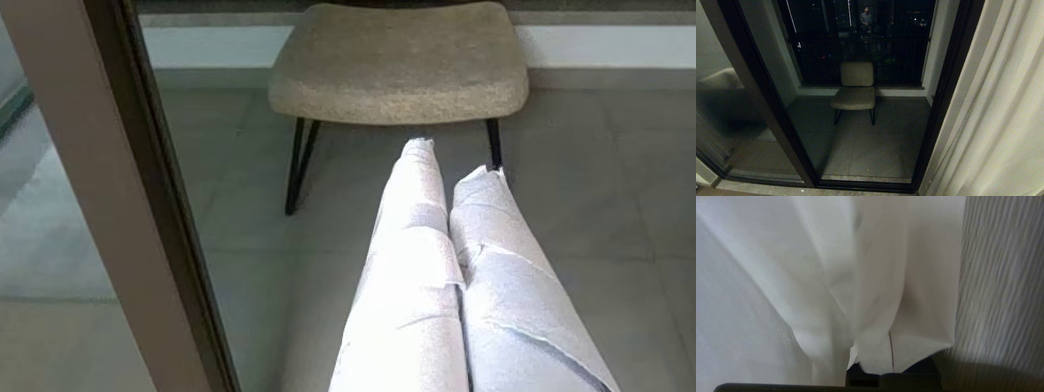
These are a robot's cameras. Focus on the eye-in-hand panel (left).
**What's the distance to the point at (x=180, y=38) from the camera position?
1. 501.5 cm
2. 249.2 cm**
2. 249.2 cm

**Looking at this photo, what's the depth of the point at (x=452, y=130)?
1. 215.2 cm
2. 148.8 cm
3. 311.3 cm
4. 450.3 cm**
1. 215.2 cm

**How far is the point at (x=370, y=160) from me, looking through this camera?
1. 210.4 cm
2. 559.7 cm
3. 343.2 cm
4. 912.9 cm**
1. 210.4 cm

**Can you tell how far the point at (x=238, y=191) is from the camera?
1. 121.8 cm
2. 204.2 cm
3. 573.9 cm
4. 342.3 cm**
2. 204.2 cm

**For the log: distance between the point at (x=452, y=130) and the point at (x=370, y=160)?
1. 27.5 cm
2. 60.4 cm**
1. 27.5 cm

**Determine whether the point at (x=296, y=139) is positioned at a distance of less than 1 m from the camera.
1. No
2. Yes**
1. No

